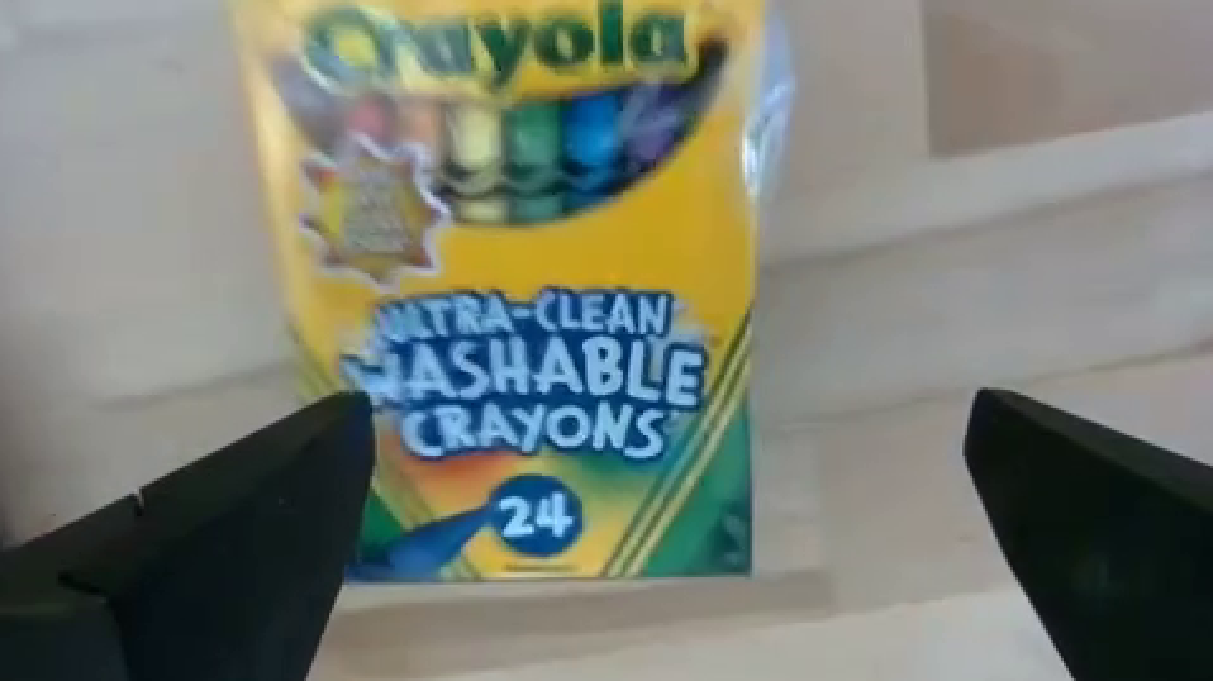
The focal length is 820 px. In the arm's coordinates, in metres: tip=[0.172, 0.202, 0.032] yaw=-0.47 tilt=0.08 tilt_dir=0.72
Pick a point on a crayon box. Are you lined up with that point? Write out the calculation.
Crayon box: pixel (520, 262)
Spot straight below the gripper: (655, 396)
Gap right in the image ≈ -0.019 m
Gap up in the image ≈ 0.020 m
Image right, in the arm's axes = (cos(yaw), sin(yaw)) = (cos(-0.47), sin(-0.47)) = (0.892, -0.453)
Image up, in the arm's axes = (-sin(yaw), cos(yaw)) = (0.453, 0.892)
Move = gap right × image right + gap up × image up = -0.019 × (0.892, -0.453) + 0.020 × (0.453, 0.892) = (-0.008, 0.026) m
Target = tip + move = (0.172, 0.202) + (-0.008, 0.026) = (0.164, 0.228) m
Distance to move = √((-0.008)² + 0.026²) = 0.027 m
Lined up (within 0.02 m)? 0.027 ≥ 0.02, so no
